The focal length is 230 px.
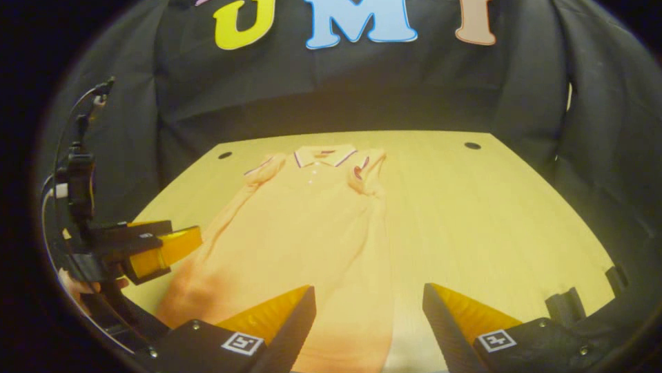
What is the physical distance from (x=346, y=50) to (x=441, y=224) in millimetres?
627

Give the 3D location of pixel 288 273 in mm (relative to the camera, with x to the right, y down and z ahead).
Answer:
(-65, 139, 293)

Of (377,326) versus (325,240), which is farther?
(325,240)

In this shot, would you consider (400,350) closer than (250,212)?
Yes

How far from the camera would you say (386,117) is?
2.326 feet

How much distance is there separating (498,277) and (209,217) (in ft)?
1.79

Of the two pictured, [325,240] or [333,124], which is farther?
[333,124]

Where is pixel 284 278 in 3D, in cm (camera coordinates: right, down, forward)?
(-7.0, 14.6, 28.5)

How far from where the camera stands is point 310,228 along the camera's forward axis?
0.37 m

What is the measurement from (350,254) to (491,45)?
81.5 cm

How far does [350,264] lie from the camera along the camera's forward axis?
0.29 meters

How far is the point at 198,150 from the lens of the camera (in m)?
0.90

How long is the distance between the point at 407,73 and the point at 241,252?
0.70 meters

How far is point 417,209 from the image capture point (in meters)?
0.37

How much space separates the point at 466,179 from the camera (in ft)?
1.41

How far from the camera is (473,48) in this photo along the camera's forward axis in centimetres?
46.3

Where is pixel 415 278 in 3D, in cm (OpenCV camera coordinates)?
(10.8, 14.0, 25.5)

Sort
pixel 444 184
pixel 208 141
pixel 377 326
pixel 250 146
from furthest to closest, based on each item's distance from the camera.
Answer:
pixel 208 141 → pixel 250 146 → pixel 444 184 → pixel 377 326

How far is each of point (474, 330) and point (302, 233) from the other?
0.32 meters

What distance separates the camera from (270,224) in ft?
1.27

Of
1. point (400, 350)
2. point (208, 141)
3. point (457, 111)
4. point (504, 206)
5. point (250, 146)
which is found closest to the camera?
point (400, 350)

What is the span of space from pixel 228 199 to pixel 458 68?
793 millimetres

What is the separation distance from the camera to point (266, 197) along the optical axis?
0.46 metres
